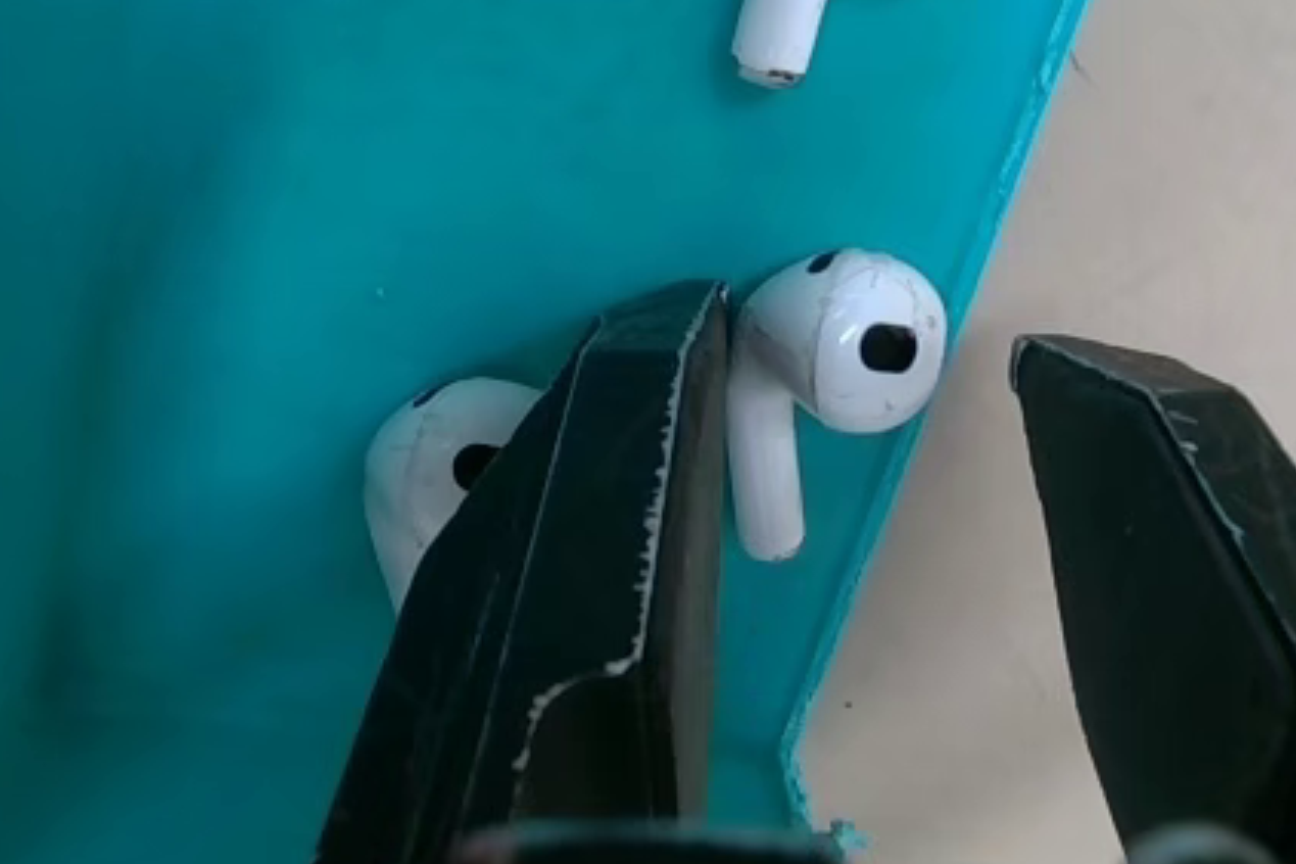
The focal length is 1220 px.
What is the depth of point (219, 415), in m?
0.094
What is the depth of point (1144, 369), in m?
0.093
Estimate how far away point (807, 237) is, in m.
0.099
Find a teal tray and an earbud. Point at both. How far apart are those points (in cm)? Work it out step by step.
Teal tray: at (326, 84), depth ≈ 8.8 cm
Earbud: at (844, 335), depth ≈ 9.5 cm
Difference in the image plane ≈ 4.2 cm
Depth difference = 9.5 − 8.8 = 0.7 cm
Total distance = √(difference in the image plane² + depth difference²) = √(4.2² + 0.7²) = 4.3 cm
